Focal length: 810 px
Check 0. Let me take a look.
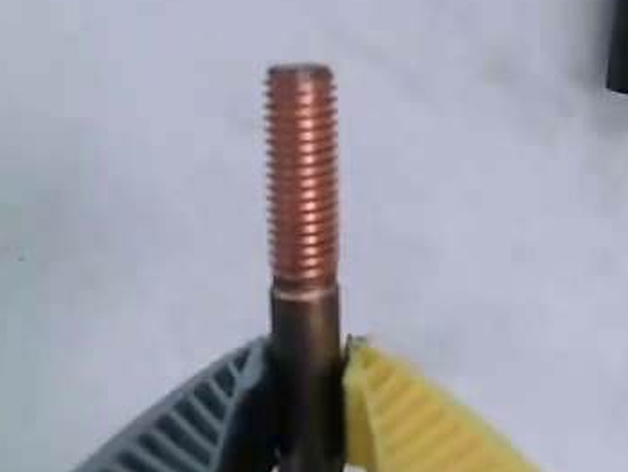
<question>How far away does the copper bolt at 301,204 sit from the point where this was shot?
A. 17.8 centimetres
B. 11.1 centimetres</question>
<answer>B</answer>
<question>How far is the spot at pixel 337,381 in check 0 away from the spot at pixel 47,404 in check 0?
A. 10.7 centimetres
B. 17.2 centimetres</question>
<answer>B</answer>
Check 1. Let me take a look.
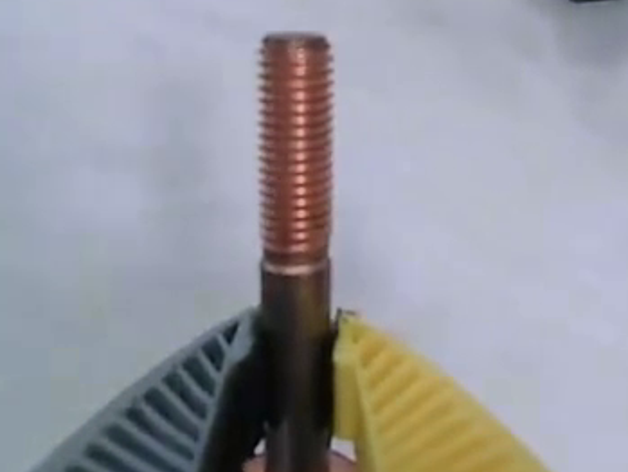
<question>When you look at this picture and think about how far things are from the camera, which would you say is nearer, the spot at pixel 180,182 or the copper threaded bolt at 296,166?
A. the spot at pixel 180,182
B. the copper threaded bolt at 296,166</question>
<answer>B</answer>
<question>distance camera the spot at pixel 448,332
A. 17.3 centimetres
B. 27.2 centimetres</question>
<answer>A</answer>
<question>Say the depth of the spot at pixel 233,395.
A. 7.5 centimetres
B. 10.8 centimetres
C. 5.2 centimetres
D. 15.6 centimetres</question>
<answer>B</answer>
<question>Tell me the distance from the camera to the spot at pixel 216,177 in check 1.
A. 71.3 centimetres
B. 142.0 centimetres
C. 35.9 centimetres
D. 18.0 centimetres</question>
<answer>D</answer>
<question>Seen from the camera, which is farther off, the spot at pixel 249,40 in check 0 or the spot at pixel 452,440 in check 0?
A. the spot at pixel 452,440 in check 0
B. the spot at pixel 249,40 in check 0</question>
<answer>B</answer>
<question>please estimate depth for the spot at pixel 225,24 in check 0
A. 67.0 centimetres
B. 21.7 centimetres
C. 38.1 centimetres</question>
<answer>B</answer>
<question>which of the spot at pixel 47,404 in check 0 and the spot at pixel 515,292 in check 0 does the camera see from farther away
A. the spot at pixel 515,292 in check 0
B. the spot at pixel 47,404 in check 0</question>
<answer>B</answer>
